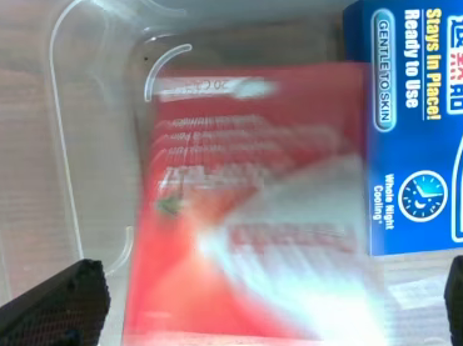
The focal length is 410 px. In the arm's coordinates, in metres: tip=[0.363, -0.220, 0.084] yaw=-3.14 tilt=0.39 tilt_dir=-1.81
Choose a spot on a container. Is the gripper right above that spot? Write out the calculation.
Container: at (31, 83)
Spot straight below the gripper: (250, 217)
Gap right in the image ~ -0.093 m
Gap up in the image ~ 0.049 m
Image right, in the arm's axes = (cos(yaw), sin(yaw)) = (cos(-3.14), sin(-3.14)) = (-1.000, -0.002)
Image up, in the arm's axes = (-sin(yaw), cos(yaw)) = (0.002, -1.000)
Move = gap right * image right + gap up * image up = -0.093 * (-1.000, -0.002) + 0.049 * (0.002, -1.000) = (0.093, -0.049) m
Goal = tip + move = (0.363, -0.220) + (0.093, -0.049) = (0.456, -0.269) m
Distance to move = sqrt(0.093**2 + (-0.049)**2) = 0.105 m
Lined up (within 0.02 m)? 0.105 >= 0.02, so no
